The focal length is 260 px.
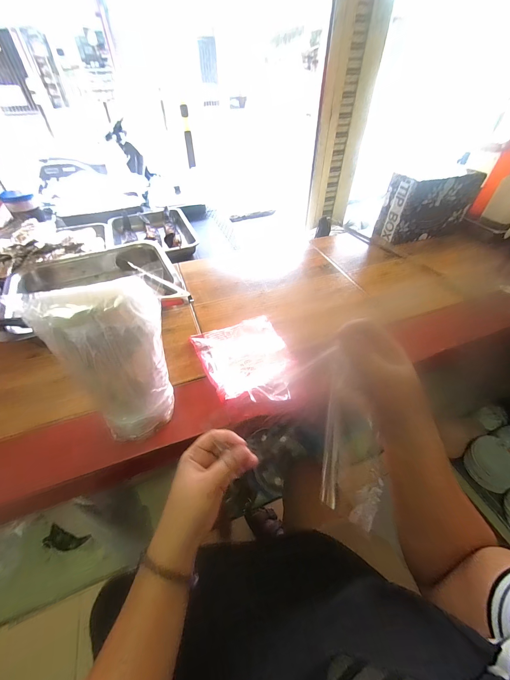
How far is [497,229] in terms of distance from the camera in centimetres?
78.9

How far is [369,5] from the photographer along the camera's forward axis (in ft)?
3.770

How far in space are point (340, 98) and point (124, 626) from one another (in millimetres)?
1932

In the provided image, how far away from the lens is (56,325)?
0.792 ft

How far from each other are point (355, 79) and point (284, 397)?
1.705 m

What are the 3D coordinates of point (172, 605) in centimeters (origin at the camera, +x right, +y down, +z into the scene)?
(-7.8, 25.1, 24.9)

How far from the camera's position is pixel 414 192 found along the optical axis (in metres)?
0.731

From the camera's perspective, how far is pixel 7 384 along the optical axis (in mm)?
462

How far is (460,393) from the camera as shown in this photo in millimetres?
1223

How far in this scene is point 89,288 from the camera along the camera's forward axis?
257 millimetres

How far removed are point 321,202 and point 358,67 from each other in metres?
0.594

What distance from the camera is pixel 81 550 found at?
78.0cm

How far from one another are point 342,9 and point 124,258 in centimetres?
145.8

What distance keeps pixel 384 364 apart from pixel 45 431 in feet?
1.490

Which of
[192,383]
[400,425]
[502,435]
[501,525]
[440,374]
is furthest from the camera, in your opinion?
[440,374]

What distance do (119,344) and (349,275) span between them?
603mm

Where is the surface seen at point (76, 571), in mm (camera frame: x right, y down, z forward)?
(-534, 693, 790)

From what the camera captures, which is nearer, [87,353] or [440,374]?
[87,353]

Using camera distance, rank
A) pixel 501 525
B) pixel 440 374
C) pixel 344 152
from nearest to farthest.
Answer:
pixel 501 525 → pixel 440 374 → pixel 344 152

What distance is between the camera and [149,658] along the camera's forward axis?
23.0cm

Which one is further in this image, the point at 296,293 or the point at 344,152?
the point at 344,152

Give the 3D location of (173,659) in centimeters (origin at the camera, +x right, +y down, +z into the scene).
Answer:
(-7.5, 29.5, 24.3)

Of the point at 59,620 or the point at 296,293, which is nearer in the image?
the point at 296,293
